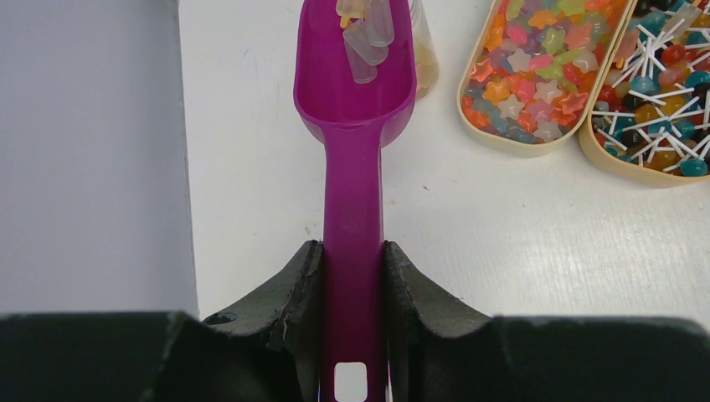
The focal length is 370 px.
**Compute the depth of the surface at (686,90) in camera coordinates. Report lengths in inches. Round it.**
The depth is 10 inches.

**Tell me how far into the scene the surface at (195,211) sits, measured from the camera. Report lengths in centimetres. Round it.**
Its depth is about 46 centimetres.

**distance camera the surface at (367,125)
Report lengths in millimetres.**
About 150 millimetres.

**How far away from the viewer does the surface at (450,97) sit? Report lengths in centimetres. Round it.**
The surface at (450,97) sits about 36 centimetres away.

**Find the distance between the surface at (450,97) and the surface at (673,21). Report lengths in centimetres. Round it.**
Approximately 18 centimetres.

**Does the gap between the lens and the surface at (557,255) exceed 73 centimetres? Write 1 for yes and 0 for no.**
0

